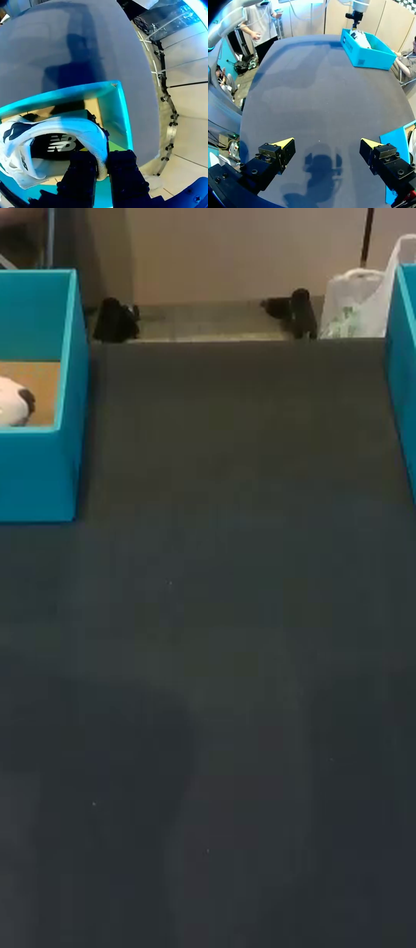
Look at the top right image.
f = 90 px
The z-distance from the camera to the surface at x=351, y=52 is 47 centimeters.
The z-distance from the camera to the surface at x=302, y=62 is 52 centimeters.
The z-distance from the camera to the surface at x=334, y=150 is 28 centimeters.
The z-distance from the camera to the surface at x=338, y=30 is 145 centimeters.
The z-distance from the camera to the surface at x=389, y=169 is 3 centimeters.
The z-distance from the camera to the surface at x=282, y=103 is 39 centimeters.
